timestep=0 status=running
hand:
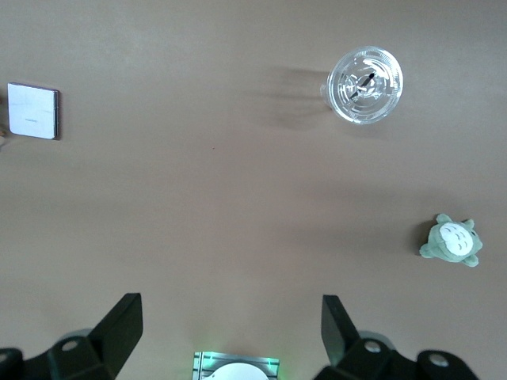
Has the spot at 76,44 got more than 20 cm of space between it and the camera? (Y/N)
Y.
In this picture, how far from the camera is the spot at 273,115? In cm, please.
Approx. 55.0 cm.
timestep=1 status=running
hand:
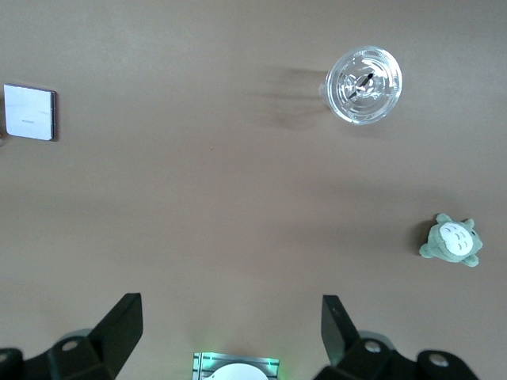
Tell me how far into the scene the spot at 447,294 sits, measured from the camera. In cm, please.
Approx. 65.9 cm.
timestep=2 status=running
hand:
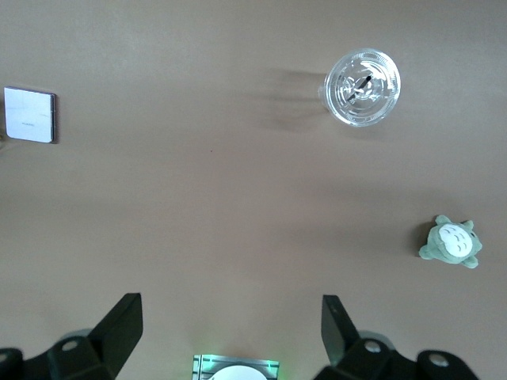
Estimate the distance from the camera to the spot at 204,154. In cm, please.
Approx. 56.4 cm.
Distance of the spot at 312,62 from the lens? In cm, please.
Approx. 52.3 cm.
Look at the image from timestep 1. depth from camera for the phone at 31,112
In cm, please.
Approx. 51.8 cm.
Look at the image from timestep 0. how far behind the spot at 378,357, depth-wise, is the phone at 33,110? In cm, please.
Approx. 42.3 cm.
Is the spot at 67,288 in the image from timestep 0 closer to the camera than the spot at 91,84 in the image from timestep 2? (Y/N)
N.
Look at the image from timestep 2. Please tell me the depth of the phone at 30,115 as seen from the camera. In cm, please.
Approx. 52.0 cm.
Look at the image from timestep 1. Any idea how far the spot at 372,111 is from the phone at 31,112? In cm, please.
Approx. 55.1 cm.
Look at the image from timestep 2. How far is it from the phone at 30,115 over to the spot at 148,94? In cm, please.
Approx. 20.3 cm.
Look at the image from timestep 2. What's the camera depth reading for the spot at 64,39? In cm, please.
Approx. 50.6 cm.
